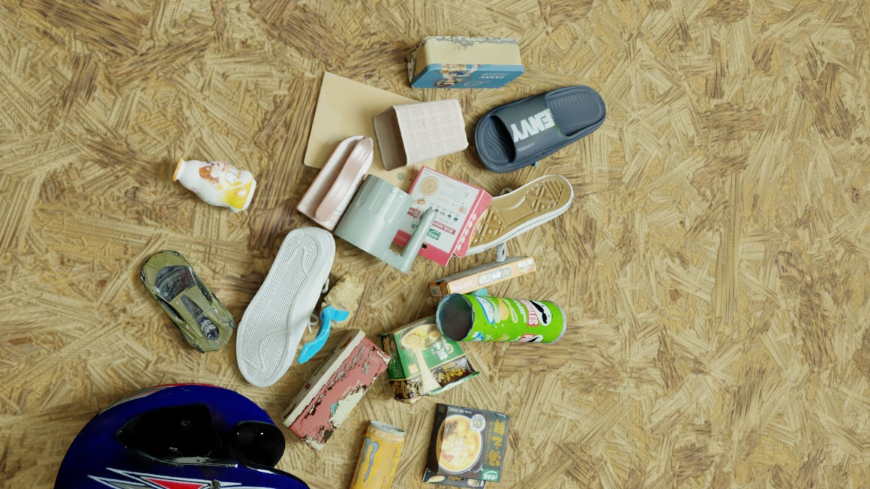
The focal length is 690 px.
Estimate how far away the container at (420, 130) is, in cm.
103.7
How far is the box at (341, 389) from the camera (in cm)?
98.4
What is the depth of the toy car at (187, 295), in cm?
94.6
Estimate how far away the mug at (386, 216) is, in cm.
100.8
